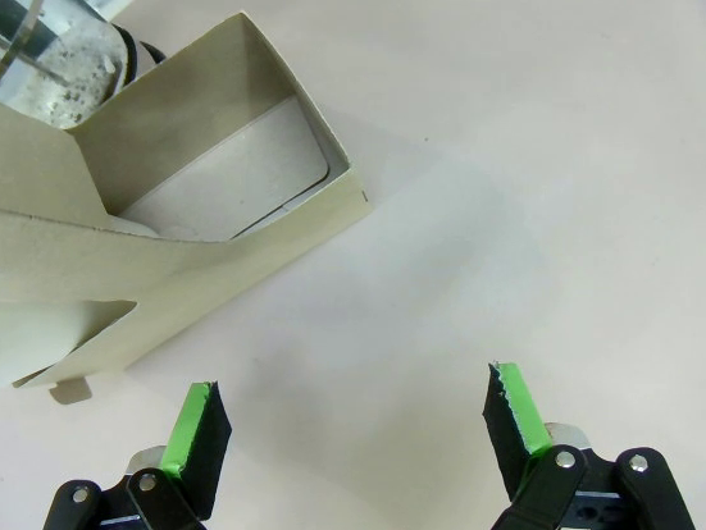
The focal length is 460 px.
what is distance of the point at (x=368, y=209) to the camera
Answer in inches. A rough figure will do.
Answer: The camera is 9 in from the point at (x=368, y=209).
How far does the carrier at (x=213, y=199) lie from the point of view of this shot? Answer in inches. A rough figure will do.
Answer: Looks like 10 in.
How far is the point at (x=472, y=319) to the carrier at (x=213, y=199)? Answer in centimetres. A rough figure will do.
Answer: ~16 cm
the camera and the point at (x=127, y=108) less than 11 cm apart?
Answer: no
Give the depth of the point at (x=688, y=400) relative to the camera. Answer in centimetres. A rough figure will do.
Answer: Around 21 cm.
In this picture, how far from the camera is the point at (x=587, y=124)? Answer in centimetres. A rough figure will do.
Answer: The point at (x=587, y=124) sits about 23 cm away.
